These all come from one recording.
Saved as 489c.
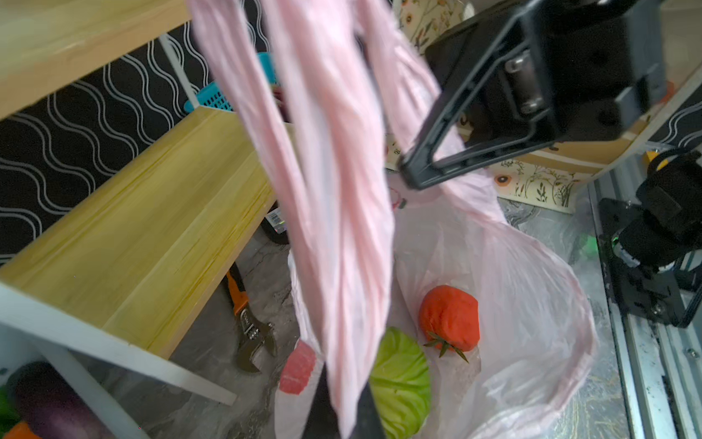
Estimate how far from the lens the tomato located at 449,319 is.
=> 0.316 m
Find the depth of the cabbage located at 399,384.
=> 0.263 m
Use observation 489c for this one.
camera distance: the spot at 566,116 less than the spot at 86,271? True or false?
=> True
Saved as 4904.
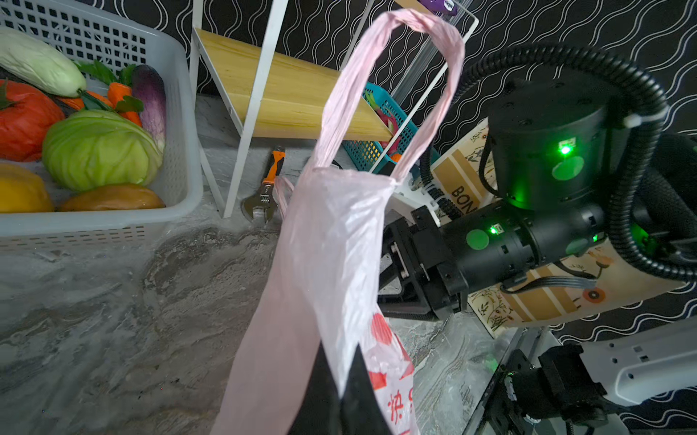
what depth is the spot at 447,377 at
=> 0.402 m
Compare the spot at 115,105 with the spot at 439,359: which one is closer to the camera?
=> The spot at 115,105
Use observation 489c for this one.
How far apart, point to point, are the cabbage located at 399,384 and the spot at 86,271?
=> 0.301 m
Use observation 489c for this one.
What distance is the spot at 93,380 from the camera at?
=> 0.247 m
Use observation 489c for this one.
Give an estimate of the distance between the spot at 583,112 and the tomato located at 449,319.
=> 0.240 m
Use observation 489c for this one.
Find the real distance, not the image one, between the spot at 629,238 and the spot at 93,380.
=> 0.651 m
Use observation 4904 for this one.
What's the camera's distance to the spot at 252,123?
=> 0.262 m
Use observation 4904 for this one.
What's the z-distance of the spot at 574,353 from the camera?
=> 0.362 m
